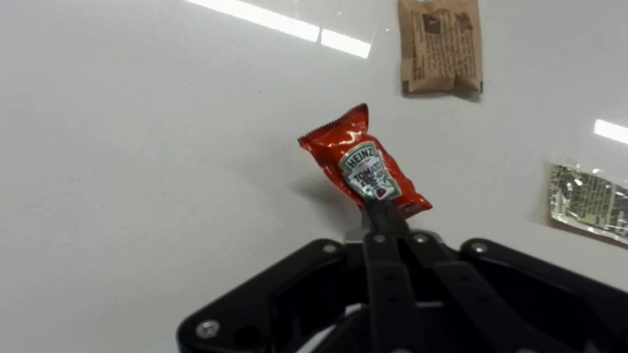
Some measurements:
Operator: In terms of depth, which comes first from the camera: point column 35, row 135 or the red sachet at column 338, row 141?
Robot: It looks like the red sachet at column 338, row 141 is nearer.
Operator: What is the distance between the camera and point column 94, row 293? Give it in inches.
Robot: It's 7.3 inches away.
Operator: What's the camera's distance to point column 447, row 67? Give it in inches.
Robot: 8.2 inches from the camera.
Operator: Could you work out the distance between point column 10, row 264 and the red sachet at column 338, row 141? Give it in inches.
Robot: Approximately 7.1 inches.
Operator: What's the distance from my viewpoint to point column 59, row 34? Give it in inches.
Robot: Point column 59, row 34 sits about 8.2 inches away.
Operator: From this vantage point, how far off is point column 456, row 105? Give it in inches.
Robot: It's about 8.3 inches away.
Operator: Is distance camera to point column 335, row 220 smaller than 10 inches?
Robot: Yes.
Operator: So how far away from us is point column 10, row 264 in this picture? Give it in inches.
Robot: It's about 7.3 inches away.
